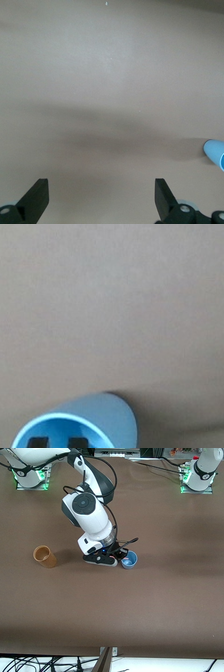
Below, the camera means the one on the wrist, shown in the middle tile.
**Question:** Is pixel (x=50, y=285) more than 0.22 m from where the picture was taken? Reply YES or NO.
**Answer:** YES

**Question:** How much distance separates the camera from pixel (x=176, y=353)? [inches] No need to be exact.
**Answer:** Estimated at 15 in.

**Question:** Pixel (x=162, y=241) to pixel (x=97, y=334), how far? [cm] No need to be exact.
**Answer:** My estimate is 10 cm.

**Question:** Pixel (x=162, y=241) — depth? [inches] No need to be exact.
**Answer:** 14 in or so.

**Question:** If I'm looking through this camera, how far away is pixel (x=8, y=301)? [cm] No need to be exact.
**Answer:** That's 41 cm.

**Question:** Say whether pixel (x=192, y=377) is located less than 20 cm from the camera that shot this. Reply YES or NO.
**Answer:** NO

